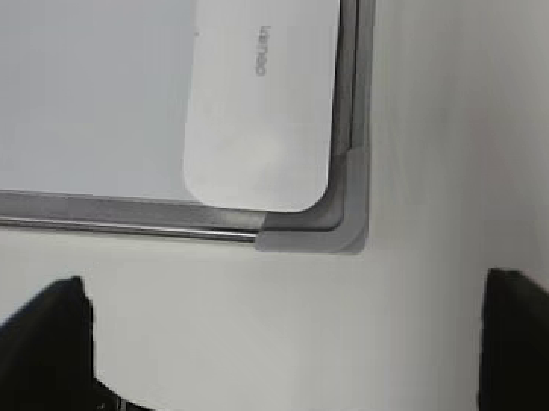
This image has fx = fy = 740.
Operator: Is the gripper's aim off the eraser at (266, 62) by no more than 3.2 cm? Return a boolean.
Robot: true
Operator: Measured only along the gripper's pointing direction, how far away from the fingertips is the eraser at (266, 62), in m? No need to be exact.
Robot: 0.20 m
